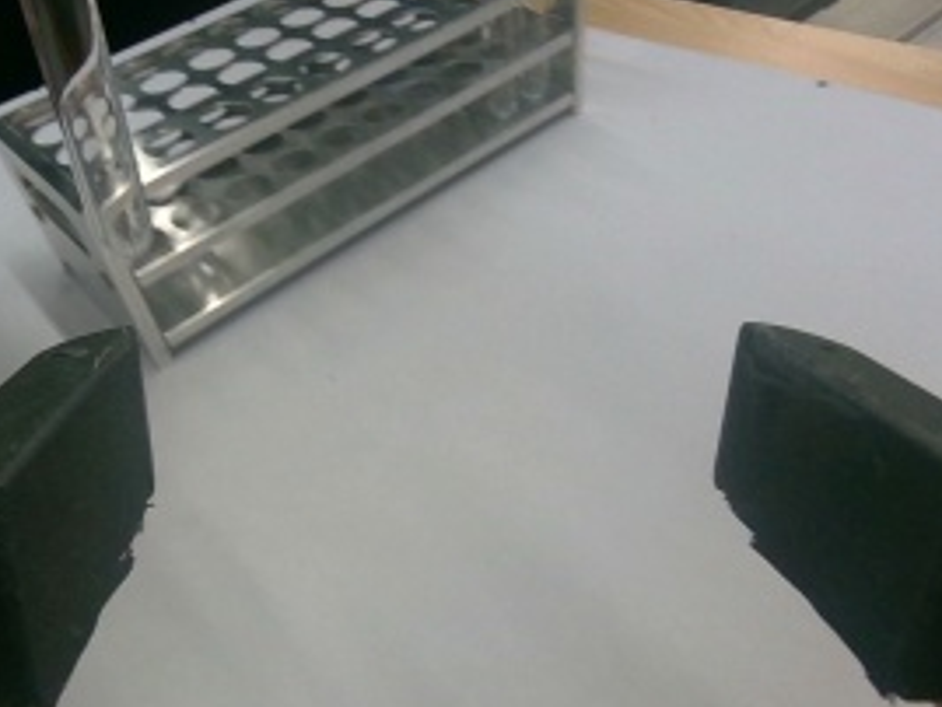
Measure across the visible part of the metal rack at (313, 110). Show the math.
Physical size ~ 11.4 cm
Opposite edges: (255, 4), (386, 215)
Size in pixels = sqrt((386 - 255)**2 + (215 - 4)**2) = 248 px
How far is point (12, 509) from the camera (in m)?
0.07
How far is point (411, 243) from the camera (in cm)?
32.5
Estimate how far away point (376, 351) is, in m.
0.28
